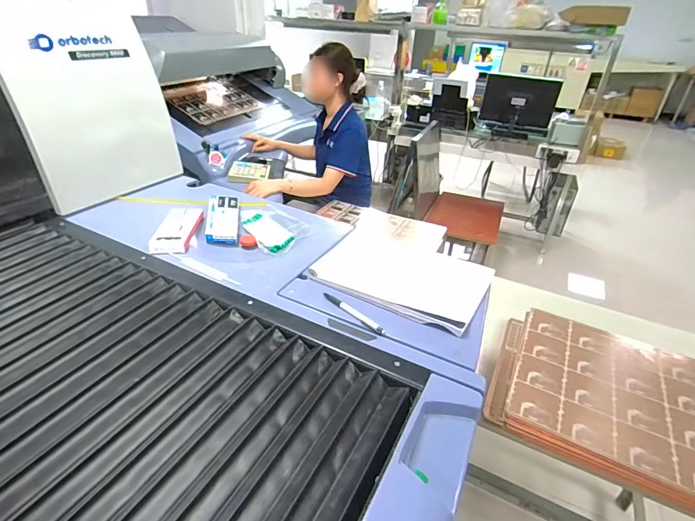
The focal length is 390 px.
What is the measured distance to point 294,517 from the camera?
40.9cm

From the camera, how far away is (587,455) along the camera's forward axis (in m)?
0.650

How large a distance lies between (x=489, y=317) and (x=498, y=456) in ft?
2.692

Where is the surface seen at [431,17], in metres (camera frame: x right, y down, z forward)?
(0.503, -1.464, 2.340)

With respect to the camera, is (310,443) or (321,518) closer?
(321,518)

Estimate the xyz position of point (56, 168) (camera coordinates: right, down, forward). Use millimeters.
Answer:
(-696, -221, 930)

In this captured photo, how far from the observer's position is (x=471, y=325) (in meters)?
0.654

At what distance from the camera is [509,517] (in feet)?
3.698

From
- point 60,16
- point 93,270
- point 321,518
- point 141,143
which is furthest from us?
point 141,143

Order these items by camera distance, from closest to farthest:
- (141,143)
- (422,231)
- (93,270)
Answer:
(93,270)
(141,143)
(422,231)

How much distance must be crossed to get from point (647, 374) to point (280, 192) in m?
1.265

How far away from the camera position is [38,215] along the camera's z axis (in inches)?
35.50

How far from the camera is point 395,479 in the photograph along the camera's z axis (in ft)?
1.457

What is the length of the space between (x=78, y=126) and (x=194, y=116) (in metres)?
0.963

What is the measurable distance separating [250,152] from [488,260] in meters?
1.827

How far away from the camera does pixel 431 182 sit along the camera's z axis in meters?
2.811

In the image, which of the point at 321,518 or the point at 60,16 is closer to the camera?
the point at 321,518

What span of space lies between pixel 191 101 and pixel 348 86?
84.3cm

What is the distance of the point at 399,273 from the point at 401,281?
33 mm

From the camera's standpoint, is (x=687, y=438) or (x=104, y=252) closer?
(x=687, y=438)

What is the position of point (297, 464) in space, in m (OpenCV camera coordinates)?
(-0.059, 0.243, 0.463)

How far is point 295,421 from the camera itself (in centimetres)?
51.1

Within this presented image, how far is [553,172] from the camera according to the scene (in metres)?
2.274
